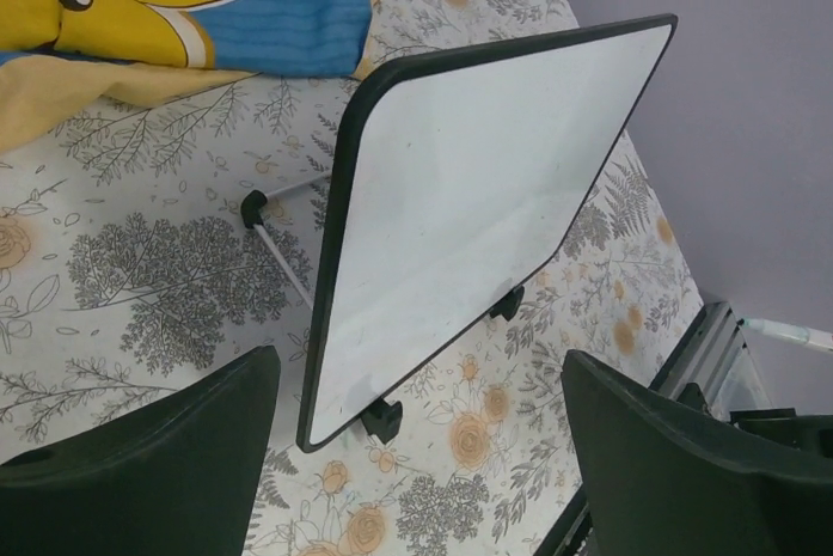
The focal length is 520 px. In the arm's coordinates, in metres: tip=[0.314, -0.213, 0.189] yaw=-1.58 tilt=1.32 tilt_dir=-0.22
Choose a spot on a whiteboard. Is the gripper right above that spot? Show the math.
Whiteboard: pixel (471, 203)
Going straight down, the gripper lands at: (221, 419)
Gap right in the picture ≈ 0.057 m
Gap up in the picture ≈ 0.091 m
Picture right, in the arm's axes = (cos(yaw), sin(yaw)) = (cos(-1.58), sin(-1.58)) = (-0.009, -1.000)
Picture up, in the arm's axes = (-sin(yaw), cos(yaw)) = (1.000, -0.009)
Move = gap right · picture right + gap up · picture up = 0.057 · (-0.009, -1.000) + 0.091 · (1.000, -0.009) = (0.090, -0.058) m
Target = tip + move = (0.314, -0.213) + (0.090, -0.058) = (0.404, -0.271) m
Distance to move = √(0.090² + (-0.058)²) = 0.107 m
Lined up (within 0.02 m)? 0.107 ≥ 0.02, so no
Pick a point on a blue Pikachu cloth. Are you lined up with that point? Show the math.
Blue Pikachu cloth: pixel (100, 48)
Going straight down, the gripper lands at: (221, 419)
Gap right in the picture ≈ -0.099 m
Gap up in the picture ≈ 0.177 m
Picture right, in the arm's axes = (cos(yaw), sin(yaw)) = (cos(-1.58), sin(-1.58)) = (-0.009, -1.000)
Picture up, in the arm's axes = (-sin(yaw), cos(yaw)) = (1.000, -0.009)
Move = gap right · picture right + gap up · picture up = -0.099 · (-0.009, -1.000) + 0.177 · (1.000, -0.009) = (0.178, 0.097) m
Target = tip + move = (0.314, -0.213) + (0.178, 0.097) = (0.492, -0.116) m
Distance to move = √(0.178² + 0.097²) = 0.203 m
Lined up (within 0.02 m)? 0.203 ≥ 0.02, so no
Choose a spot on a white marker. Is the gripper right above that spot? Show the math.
White marker: pixel (812, 341)
Going straight down, the gripper lands at: (221, 419)
Gap right in the picture ≈ 0.193 m
Gap up in the picture ≈ 0.028 m
Picture right, in the arm's axes = (cos(yaw), sin(yaw)) = (cos(-1.58), sin(-1.58)) = (-0.009, -1.000)
Picture up, in the arm's axes = (-sin(yaw), cos(yaw)) = (1.000, -0.009)
Move = gap right · picture right + gap up · picture up = 0.193 · (-0.009, -1.000) + 0.028 · (1.000, -0.009) = (0.026, -0.193) m
Target = tip + move = (0.314, -0.213) + (0.026, -0.193) = (0.340, -0.406) m
Distance to move = √(0.026² + (-0.193)²) = 0.195 m
Lined up (within 0.02 m)? 0.195 ≥ 0.02, so no
